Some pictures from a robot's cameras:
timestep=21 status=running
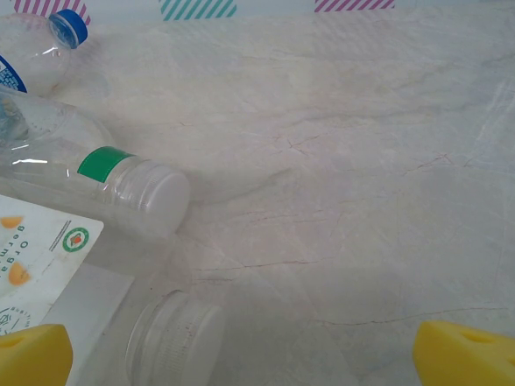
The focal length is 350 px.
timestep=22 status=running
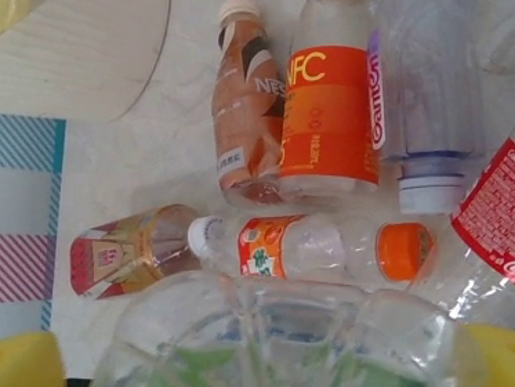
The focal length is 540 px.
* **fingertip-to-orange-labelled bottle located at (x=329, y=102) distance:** 223 mm
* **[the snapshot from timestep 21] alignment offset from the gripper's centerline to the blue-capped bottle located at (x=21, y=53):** 185 mm to the left / 65 mm up
